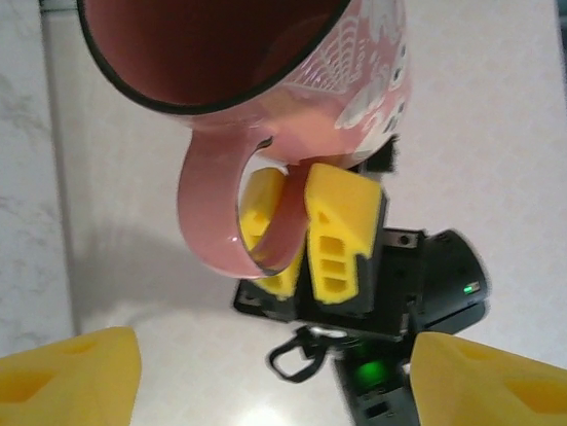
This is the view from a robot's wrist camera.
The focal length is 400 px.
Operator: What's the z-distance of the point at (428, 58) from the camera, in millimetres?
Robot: 769 millimetres.
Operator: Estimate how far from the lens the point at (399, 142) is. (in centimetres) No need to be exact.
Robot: 76 centimetres.
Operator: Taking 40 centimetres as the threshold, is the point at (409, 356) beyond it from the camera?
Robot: Nope.
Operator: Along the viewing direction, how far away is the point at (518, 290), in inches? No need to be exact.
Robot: 30 inches.
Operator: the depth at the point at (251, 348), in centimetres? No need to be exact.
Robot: 71 centimetres.
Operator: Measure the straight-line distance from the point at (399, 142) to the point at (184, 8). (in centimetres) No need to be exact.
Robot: 66 centimetres.
